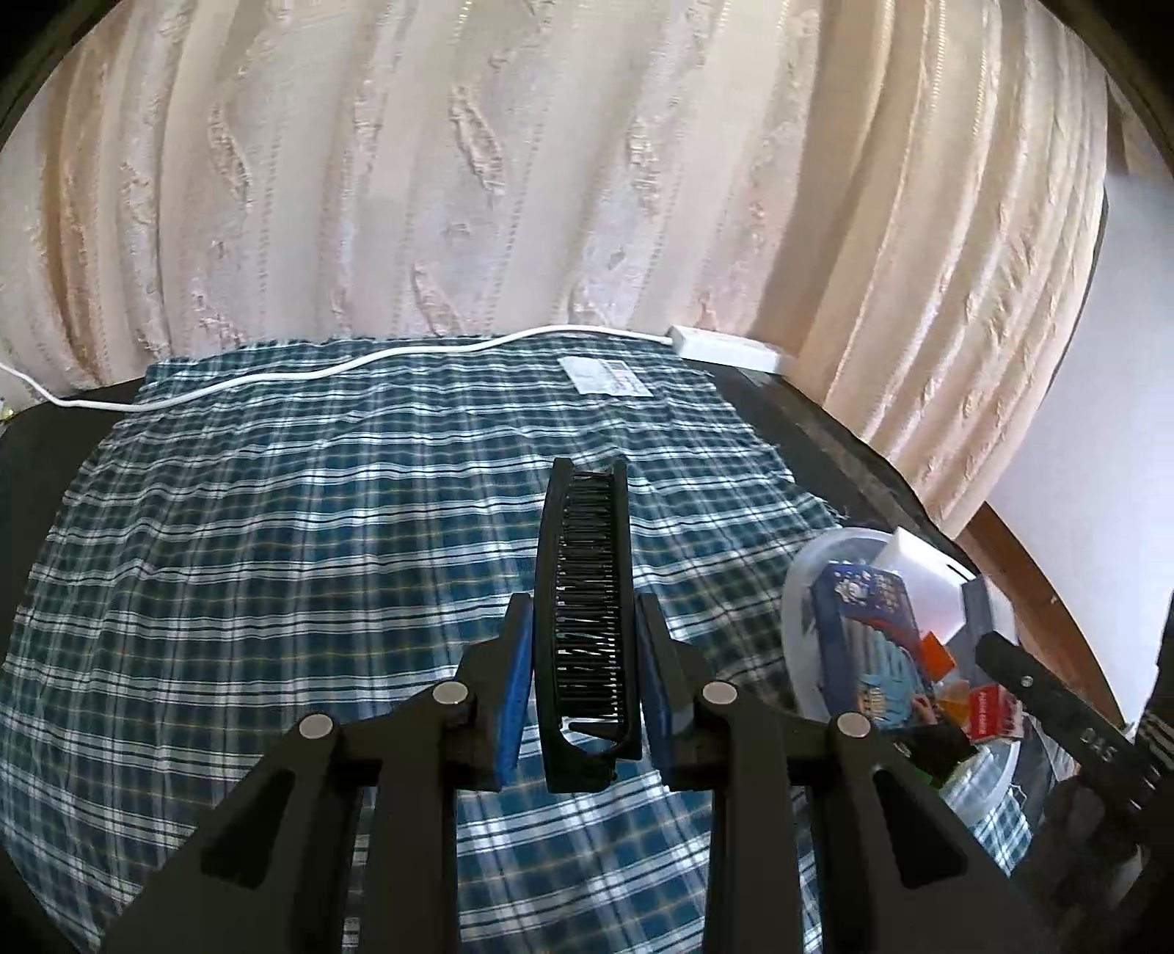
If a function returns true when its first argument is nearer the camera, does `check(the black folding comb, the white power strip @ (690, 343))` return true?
Yes.
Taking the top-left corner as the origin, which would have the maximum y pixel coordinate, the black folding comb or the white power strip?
The black folding comb.
